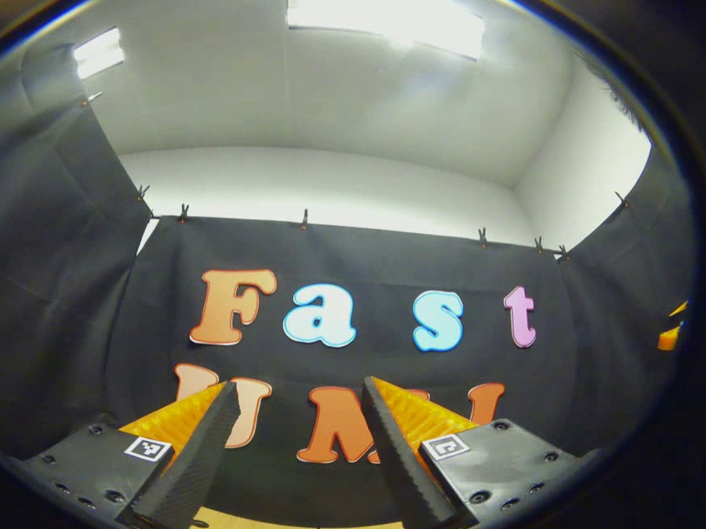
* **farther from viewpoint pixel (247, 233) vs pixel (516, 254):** pixel (516, 254)
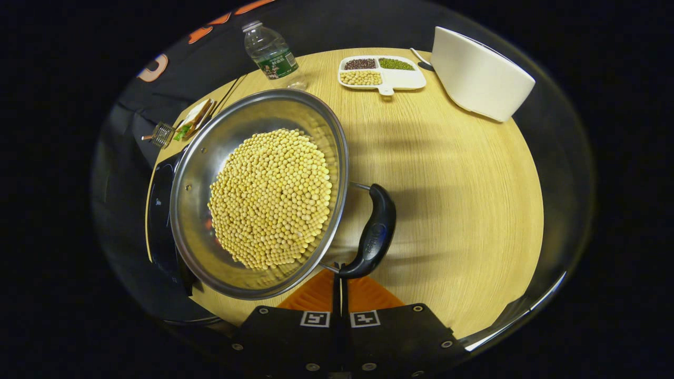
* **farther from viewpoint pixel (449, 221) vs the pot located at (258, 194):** pot located at (258, 194)
